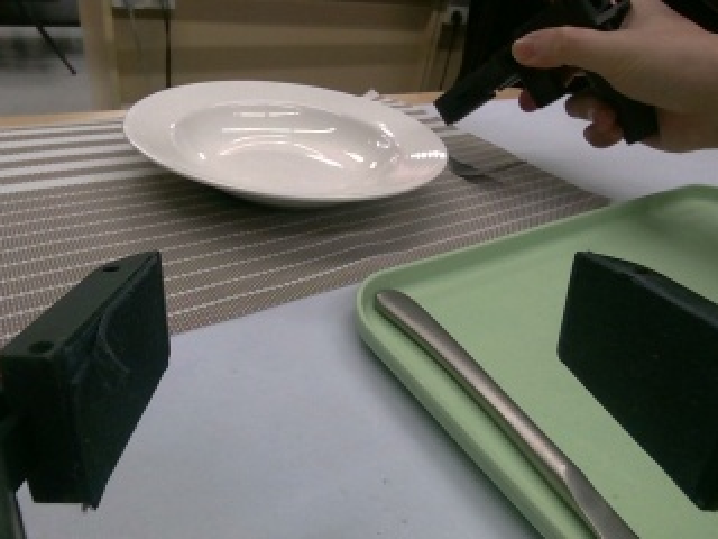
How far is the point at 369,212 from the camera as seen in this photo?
31.3 cm

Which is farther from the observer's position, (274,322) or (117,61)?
(117,61)

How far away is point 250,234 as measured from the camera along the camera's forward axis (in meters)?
0.268

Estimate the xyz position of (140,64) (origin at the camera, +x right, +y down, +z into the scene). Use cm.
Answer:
(-64.0, -60.2, 135.9)

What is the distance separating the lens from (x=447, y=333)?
21.4cm

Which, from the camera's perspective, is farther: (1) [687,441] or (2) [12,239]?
(2) [12,239]

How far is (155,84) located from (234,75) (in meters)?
0.262

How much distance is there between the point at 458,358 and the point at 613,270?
0.375 ft

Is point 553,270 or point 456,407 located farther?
point 553,270

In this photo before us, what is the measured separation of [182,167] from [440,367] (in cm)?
16.6

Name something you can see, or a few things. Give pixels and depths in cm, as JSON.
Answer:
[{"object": "tray", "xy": [512, 279], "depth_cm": 27.3}, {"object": "knife", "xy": [494, 403], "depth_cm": 18.8}]

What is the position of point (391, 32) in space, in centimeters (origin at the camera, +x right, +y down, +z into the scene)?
(11.9, -89.3, 184.4)

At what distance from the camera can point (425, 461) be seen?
6.73 inches

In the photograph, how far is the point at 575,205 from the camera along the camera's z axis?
0.378 meters

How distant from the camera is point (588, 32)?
31.6 centimetres

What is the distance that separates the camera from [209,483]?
5.86 inches

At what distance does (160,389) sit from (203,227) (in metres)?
0.115

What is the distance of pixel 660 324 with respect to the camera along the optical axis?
84 mm
